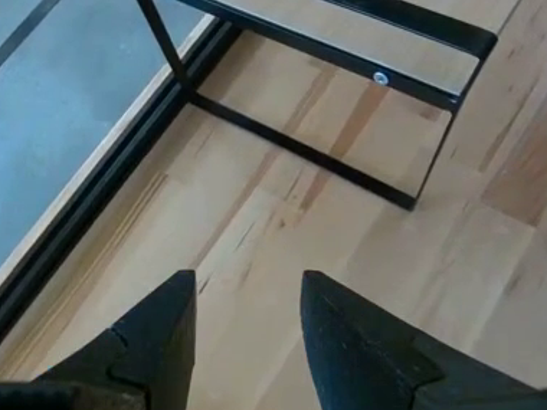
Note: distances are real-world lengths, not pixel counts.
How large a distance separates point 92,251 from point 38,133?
131.7cm

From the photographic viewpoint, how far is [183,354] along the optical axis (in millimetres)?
82

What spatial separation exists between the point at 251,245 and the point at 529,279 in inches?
7.19

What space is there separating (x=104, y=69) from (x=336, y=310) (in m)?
1.650

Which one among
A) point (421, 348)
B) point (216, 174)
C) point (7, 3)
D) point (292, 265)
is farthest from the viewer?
point (7, 3)

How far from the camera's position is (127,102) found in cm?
147.4

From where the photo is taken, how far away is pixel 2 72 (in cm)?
160.2

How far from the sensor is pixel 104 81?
60.06 inches

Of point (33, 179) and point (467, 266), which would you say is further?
point (33, 179)

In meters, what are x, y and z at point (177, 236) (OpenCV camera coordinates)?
(-0.075, 0.025, 0.355)

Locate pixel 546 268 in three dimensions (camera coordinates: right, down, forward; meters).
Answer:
(0.173, 0.041, 0.323)

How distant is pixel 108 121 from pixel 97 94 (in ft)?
0.425

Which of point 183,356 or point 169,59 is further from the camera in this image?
point 169,59

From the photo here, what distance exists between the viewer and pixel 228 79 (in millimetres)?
408

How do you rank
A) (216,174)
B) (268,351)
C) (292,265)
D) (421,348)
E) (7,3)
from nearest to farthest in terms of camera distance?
(421,348) < (268,351) < (292,265) < (216,174) < (7,3)

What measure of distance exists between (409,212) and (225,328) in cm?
15.4

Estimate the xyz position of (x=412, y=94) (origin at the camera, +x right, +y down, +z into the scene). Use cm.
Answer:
(6.3, -5.1, 22.5)

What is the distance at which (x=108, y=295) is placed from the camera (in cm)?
34.1

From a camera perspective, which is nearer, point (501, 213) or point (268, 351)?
point (268, 351)

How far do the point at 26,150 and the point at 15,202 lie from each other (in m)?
0.188

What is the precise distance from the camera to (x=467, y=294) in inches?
12.62

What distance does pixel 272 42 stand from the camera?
0.419m

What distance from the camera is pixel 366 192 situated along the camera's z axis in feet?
1.167
